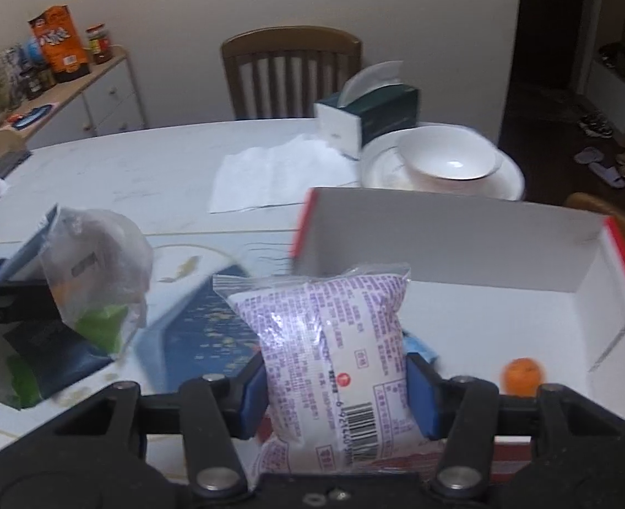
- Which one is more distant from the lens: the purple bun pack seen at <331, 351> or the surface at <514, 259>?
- The surface at <514, 259> is the more distant one.
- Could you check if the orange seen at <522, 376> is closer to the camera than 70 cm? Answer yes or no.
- Yes
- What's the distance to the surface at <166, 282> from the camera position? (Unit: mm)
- I'd say 442 mm.
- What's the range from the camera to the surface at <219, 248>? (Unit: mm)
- The surface at <219, 248> sits about 474 mm away.
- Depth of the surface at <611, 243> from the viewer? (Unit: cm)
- The surface at <611, 243> sits about 29.5 cm away.
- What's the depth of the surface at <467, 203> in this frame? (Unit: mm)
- About 336 mm from the camera.
